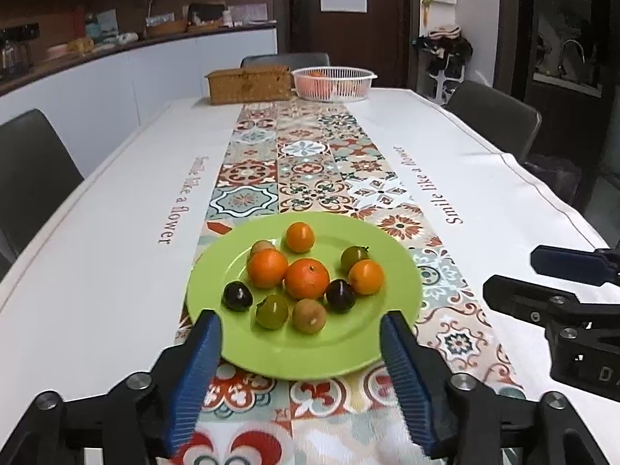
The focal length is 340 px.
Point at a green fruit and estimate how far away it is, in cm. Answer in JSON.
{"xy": [272, 312], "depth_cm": 26.9}
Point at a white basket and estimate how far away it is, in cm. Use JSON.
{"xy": [334, 82], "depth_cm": 92.5}
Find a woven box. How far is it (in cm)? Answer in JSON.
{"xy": [249, 85], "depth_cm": 94.0}
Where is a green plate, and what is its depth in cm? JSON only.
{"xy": [375, 242], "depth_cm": 35.4}
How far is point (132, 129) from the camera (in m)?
1.71
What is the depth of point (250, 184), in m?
0.51
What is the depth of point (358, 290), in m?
0.30
